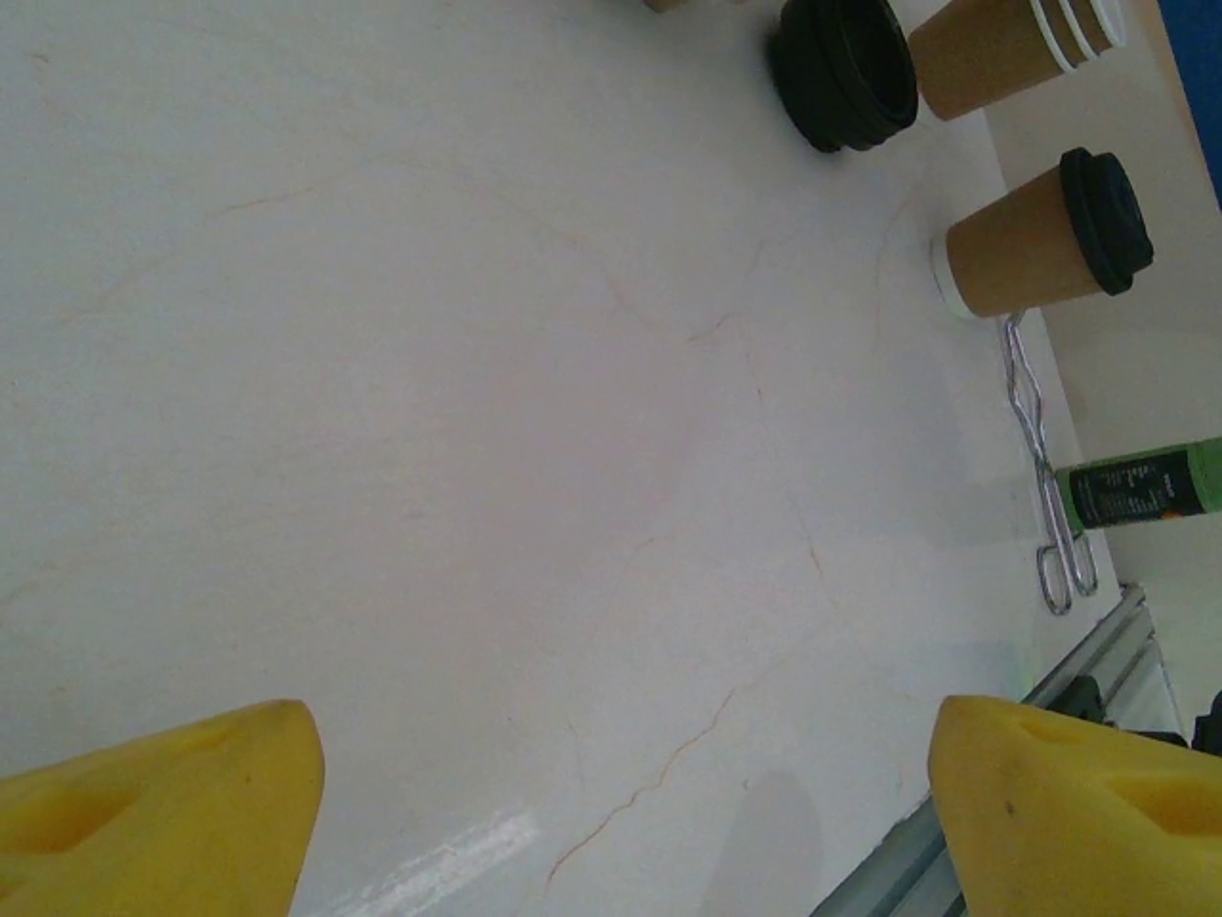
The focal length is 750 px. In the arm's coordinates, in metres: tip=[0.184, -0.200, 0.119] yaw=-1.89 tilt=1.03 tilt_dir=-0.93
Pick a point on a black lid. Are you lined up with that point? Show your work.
Black lid: pixel (1104, 211)
Spot straight below the gripper: (296, 730)
Offset right in the picture ≈ 0.362 m
Offset up in the picture ≈ 0.259 m
Picture right, in the arm's axes = (cos(yaw), sin(yaw)) = (cos(-1.89), sin(-1.89)) = (-0.314, -0.949)
Picture up, in the arm's axes = (-sin(yaw), cos(yaw)) = (0.949, -0.314)
Move = offset right × picture right + offset up × picture up = 0.362 × (-0.314, -0.949) + 0.259 × (0.949, -0.314) = (0.132, -0.425) m
New position = tip + move = (0.184, -0.200) + (0.132, -0.425) = (0.316, -0.625) m
Length of the move = √(0.132² + (-0.425)²) = 0.445 m
Lined up (within 0.02 m)? 0.445 ≥ 0.02, so no
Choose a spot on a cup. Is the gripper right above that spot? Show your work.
Cup: pixel (1062, 237)
Spot straight below the gripper: (296, 730)
Offset right in the picture ≈ 0.362 m
Offset up in the picture ≈ 0.253 m
Picture right, in the arm's axes = (cos(yaw), sin(yaw)) = (cos(-1.89), sin(-1.89)) = (-0.314, -0.949)
Picture up, in the arm's axes = (-sin(yaw), cos(yaw)) = (0.949, -0.314)
Move = offset right × picture right + offset up × picture up = 0.362 × (-0.314, -0.949) + 0.253 × (0.949, -0.314) = (0.126, -0.423) m
New position = tip + move = (0.184, -0.200) + (0.126, -0.423) = (0.310, -0.623) m
Length of the move = √(0.126² + (-0.423)²) = 0.441 m
Lined up (within 0.02 m)? 0.441 ≥ 0.02, so no
